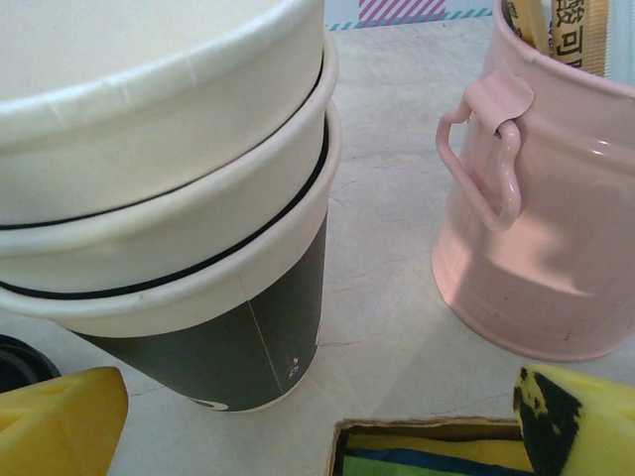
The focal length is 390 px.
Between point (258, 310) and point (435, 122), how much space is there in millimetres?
224

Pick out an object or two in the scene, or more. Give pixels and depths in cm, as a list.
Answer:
- pink cup (541, 228): 11.2 cm

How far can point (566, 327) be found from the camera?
0.141m

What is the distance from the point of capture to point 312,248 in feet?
0.301

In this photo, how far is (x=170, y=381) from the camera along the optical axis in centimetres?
10.9

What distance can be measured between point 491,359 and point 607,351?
0.045m

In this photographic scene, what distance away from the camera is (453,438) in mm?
142

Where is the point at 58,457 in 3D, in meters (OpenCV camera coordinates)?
(-0.047, 0.040, 0.071)

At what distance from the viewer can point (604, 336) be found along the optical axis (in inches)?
5.62

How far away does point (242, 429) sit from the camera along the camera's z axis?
0.494 ft

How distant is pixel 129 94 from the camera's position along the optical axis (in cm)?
4.2

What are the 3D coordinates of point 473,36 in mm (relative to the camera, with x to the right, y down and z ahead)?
(141, -178, 338)

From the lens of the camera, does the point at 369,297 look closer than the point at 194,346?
No

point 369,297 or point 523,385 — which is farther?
point 369,297

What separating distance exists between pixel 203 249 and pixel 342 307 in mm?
125

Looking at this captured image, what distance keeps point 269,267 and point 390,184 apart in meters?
0.166

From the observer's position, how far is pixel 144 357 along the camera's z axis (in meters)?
0.089

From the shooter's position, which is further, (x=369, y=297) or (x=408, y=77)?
(x=408, y=77)
